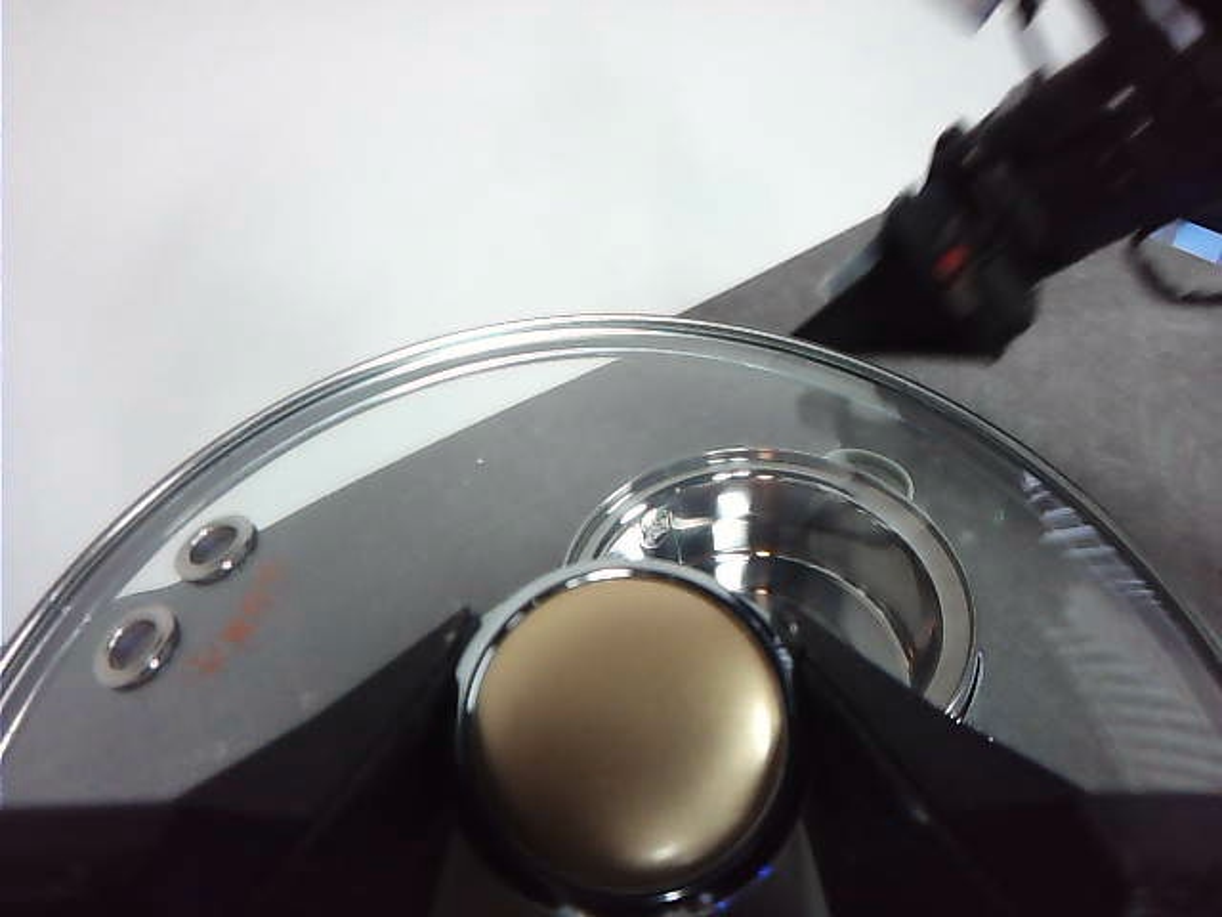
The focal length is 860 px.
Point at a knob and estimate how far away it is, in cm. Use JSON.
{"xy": [631, 726], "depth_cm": 9.6}
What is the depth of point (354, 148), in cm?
65.2
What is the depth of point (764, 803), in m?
0.093
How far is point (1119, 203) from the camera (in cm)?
30.3
